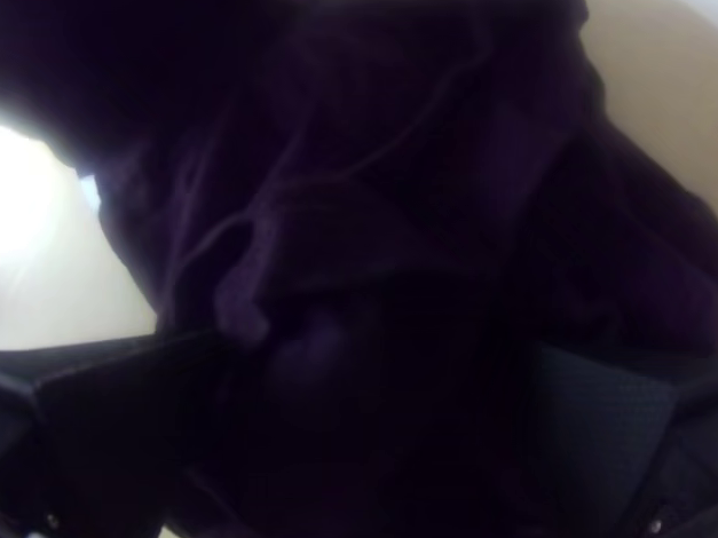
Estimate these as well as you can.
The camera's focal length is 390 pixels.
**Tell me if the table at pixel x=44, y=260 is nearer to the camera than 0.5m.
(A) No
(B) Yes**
B

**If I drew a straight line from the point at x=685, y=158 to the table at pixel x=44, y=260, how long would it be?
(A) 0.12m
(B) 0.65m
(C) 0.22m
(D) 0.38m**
D

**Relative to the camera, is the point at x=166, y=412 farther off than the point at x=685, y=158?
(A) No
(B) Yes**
A

